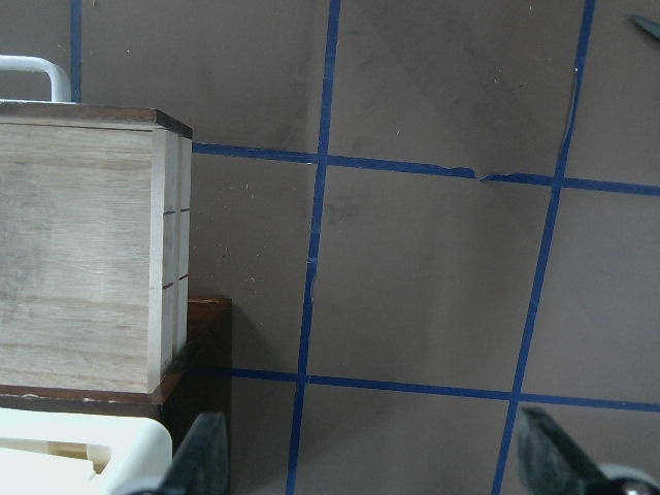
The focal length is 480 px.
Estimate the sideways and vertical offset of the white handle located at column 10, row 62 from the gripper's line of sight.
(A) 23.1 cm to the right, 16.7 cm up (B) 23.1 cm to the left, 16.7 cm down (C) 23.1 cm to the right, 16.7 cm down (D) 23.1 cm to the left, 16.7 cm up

(D) 23.1 cm to the left, 16.7 cm up

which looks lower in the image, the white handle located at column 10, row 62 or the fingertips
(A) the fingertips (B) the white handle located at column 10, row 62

(A) the fingertips

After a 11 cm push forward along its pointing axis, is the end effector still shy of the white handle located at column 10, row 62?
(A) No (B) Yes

(B) Yes

